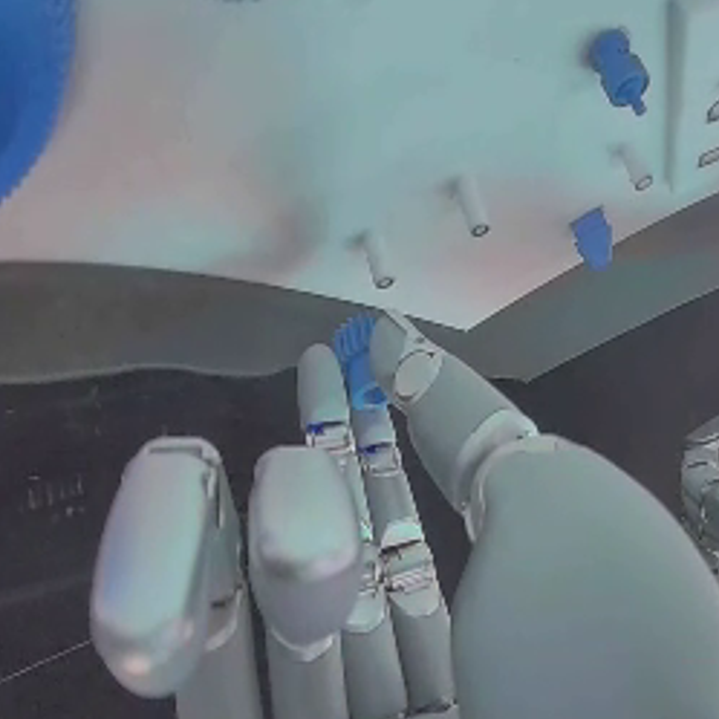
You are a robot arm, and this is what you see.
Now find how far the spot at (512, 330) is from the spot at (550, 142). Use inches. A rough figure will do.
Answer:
9 in
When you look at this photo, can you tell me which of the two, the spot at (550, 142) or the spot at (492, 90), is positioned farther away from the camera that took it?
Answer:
the spot at (550, 142)
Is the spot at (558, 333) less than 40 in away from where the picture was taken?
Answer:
yes
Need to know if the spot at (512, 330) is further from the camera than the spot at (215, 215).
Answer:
yes
